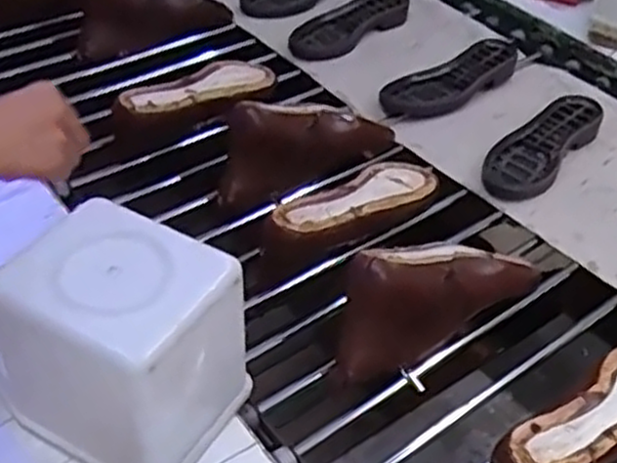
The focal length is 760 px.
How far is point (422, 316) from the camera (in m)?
0.731
